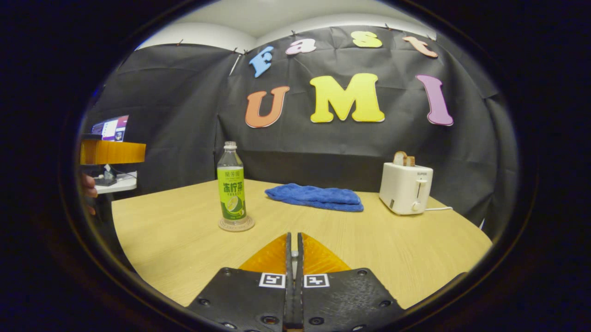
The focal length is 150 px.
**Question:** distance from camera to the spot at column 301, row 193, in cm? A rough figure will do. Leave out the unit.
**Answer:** 57

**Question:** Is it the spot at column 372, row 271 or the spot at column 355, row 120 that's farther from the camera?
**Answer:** spot at column 355, row 120

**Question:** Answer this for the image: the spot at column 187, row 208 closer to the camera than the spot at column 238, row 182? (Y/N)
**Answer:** N

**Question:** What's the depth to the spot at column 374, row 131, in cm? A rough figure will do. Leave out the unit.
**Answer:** 58

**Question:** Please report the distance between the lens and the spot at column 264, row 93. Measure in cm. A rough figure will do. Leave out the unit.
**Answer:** 83

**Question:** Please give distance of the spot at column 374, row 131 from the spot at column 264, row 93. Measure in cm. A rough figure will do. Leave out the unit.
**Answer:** 72

